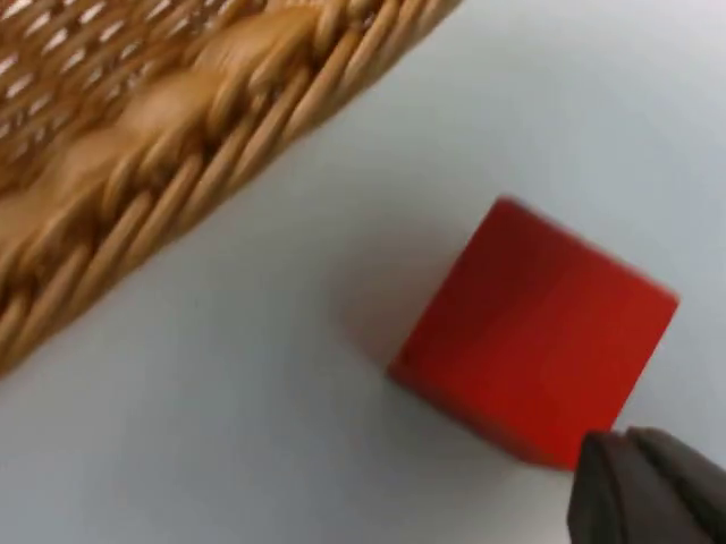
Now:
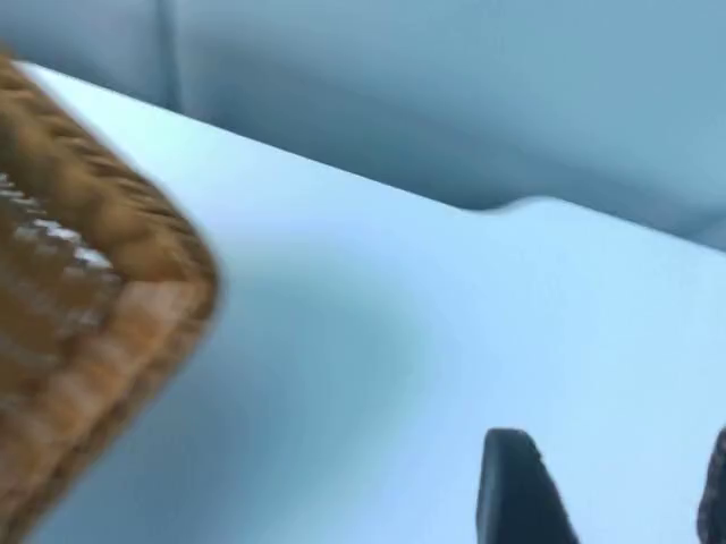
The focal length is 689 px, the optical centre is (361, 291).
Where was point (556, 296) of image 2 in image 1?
out of view
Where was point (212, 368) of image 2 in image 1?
[419, 97]
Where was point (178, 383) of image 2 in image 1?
[360, 110]
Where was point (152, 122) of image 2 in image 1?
out of view
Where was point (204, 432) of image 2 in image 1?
[393, 195]
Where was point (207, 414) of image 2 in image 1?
[400, 167]
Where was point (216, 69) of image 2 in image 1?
out of view
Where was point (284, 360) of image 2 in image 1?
[541, 107]
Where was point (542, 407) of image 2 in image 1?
out of view
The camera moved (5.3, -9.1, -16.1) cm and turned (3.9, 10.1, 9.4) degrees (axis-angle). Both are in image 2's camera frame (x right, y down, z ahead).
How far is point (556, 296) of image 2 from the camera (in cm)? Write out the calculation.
Match in image 1: out of view, so can't triangulate
Depth ≈ 44.5 cm
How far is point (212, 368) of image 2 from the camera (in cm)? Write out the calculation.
Match in image 1: (419, 97)
Lens distortion: small
Without the rotation = (419, 97) rotated by (-3.9, -10.1, -9.4) degrees = (269, 149)
Shift in y = 149 - 368 = -219 px
Pixels from centre = 149 - 291 = -142 px
Depth = (focal length * move down - pixels from centre * move ahead) / shift = (689 * (-9.1) - (-142) * (-16.1)) / (-219) = (-6269.9 - 2286.2) / (-219) = -8556.1 / (-219) = 39.1 cm
